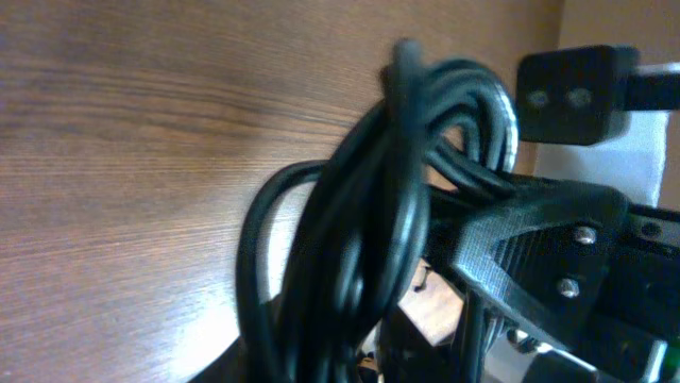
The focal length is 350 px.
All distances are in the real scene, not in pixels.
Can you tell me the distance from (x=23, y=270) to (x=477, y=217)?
231 millimetres

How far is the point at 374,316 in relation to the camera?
0.08m

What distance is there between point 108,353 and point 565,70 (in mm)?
303

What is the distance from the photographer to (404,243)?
0.267 feet

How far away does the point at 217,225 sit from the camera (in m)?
0.26

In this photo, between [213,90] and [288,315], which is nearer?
[288,315]

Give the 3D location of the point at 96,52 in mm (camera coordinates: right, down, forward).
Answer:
(-138, -79, 193)

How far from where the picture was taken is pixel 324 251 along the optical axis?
0.266 feet

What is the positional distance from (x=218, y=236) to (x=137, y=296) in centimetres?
6.5

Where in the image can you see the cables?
(360, 213)

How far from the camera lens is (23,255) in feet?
0.60

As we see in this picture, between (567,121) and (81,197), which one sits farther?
(81,197)

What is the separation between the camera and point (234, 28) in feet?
0.81

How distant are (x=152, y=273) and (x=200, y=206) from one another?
0.05 meters

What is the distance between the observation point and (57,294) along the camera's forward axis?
19.7cm

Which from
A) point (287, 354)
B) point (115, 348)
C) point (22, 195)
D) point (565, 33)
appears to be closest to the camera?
point (287, 354)

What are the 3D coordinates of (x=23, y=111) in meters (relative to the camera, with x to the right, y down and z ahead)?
(-0.163, -0.042, 0.176)

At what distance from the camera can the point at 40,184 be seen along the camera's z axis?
185 millimetres
